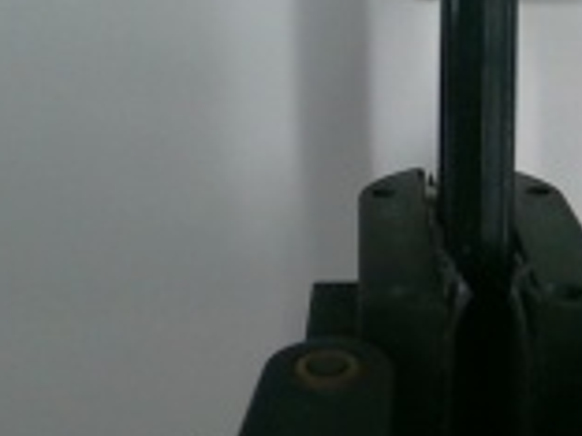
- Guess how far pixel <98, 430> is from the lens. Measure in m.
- 0.278 m
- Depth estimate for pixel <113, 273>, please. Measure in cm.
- 27.0 cm
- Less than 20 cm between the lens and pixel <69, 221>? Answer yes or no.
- no
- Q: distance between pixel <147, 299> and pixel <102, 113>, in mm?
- 61 mm
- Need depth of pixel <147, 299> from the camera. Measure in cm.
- 27.1 cm
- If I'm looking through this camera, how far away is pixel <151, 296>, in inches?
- 10.7 in
